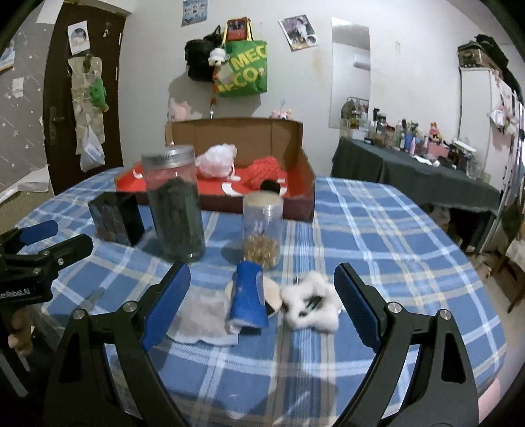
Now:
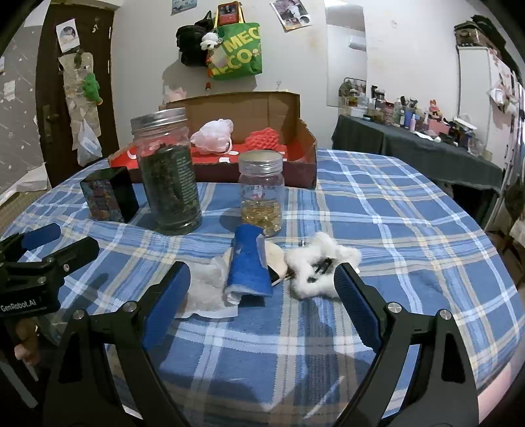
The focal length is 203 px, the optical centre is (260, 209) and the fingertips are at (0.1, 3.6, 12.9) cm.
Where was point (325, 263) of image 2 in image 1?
[315, 299]
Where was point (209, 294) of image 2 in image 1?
[213, 323]
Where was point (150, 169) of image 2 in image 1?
[159, 202]
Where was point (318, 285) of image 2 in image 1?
[308, 319]
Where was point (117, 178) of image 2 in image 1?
[124, 204]
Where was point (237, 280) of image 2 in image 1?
[238, 313]
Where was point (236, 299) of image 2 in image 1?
[236, 330]
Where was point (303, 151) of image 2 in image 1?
[302, 187]
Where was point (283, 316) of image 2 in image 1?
[276, 344]
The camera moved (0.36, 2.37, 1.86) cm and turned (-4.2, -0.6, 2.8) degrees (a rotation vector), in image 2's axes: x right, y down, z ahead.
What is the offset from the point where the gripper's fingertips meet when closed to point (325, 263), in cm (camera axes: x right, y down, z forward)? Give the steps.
Match in image 1: (315, 299)
Lens distortion: too large to triangulate
Depth by eye ~ 15.4 cm
Right of the camera ~ 5.2 cm
Down from the camera ~ 4.4 cm
From the fingertips = (right, down, depth) - fingertips = (5.2, 4.4, 15.4) - (0.1, 3.6, 12.9) = (5.1, 0.8, 2.5) cm
Would the fingertips close on that exact spot? no
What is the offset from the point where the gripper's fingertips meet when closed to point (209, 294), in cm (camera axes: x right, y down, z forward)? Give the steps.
Match in image 1: (213, 323)
Lens distortion: too large to triangulate
Depth by eye ~ 13.1 cm
Right of the camera ~ -3.6 cm
Down from the camera ~ 6.0 cm
From the fingertips = (right, down, depth) - fingertips = (-3.6, 6.0, 13.1) - (0.1, 3.6, 12.9) = (-3.7, 2.4, 0.2) cm
Would the fingertips close on that exact spot? no
